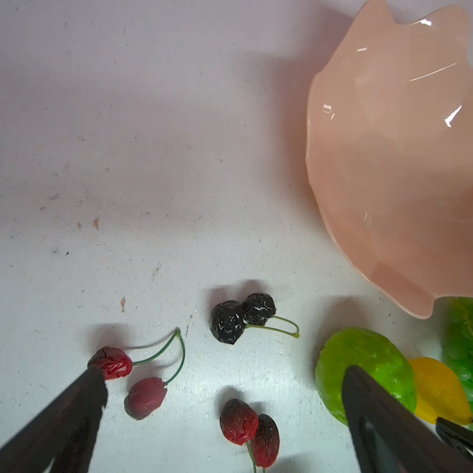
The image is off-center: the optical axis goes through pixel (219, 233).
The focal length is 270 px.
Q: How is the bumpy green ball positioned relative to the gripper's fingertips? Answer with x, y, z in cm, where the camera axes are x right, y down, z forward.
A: (11.3, 3.7, 12.7)
